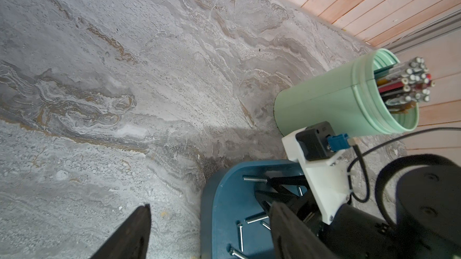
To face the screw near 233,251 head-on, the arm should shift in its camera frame down.
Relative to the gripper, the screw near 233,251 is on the right.
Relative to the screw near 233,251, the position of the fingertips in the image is higher.
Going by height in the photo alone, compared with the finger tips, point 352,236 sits lower.
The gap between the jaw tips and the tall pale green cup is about 8.7 inches.
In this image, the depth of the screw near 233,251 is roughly 9.3 inches.
